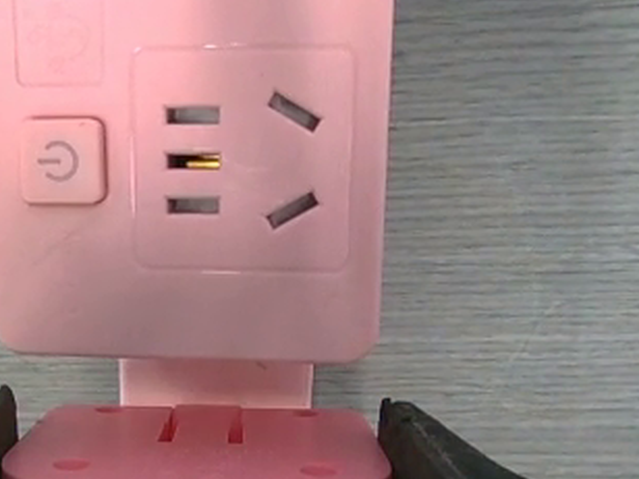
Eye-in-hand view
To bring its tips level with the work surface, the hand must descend 6.2cm.
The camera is 20.2cm above the work surface.
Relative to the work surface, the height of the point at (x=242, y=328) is 8.2cm.
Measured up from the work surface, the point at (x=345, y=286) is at 8.2cm.
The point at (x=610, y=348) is 0.0cm above the work surface.
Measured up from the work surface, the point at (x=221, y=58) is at 8.2cm.
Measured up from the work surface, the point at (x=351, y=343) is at 8.2cm.
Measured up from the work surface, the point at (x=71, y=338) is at 8.3cm.
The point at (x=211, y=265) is 8.2cm above the work surface.
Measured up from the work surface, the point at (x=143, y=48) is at 8.2cm.
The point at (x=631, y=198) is 0.0cm above the work surface.
